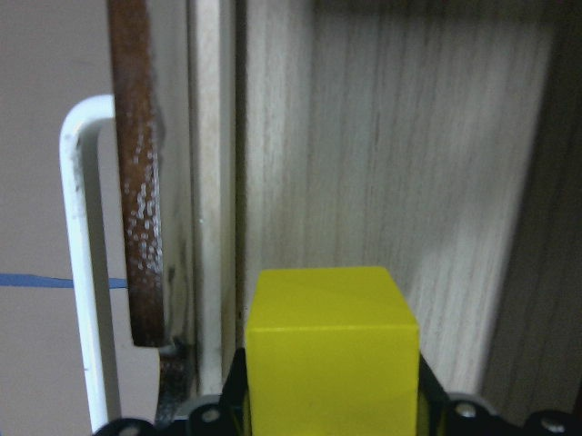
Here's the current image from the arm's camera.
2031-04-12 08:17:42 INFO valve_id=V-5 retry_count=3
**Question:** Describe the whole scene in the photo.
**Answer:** A bright yellow block is at the bottom of the view, between the dark parts of a gripper. Behind it is a pale, wood-grained surface that looks like the inside of an open drawer. On the left are a dark brown edge, a white handle and a plain surface with a blue strip.

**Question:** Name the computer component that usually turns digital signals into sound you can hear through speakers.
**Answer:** The sound card

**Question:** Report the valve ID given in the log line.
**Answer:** The valve ID in the log line is V-5.

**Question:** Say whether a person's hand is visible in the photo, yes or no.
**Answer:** No, none is visible.

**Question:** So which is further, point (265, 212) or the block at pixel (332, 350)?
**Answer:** point (265, 212)

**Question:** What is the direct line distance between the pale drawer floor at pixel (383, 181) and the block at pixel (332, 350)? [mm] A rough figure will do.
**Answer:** 78 millimetres

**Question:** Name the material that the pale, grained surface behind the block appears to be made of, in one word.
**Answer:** Wood

